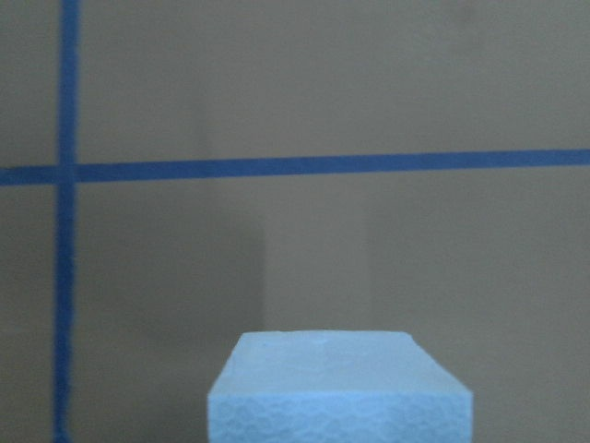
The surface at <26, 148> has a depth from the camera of 233 mm.
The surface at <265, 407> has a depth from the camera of 123 mm.
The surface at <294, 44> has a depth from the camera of 246 mm.
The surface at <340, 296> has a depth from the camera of 245 mm.
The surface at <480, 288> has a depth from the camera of 251 mm.
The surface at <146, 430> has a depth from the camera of 235 mm.
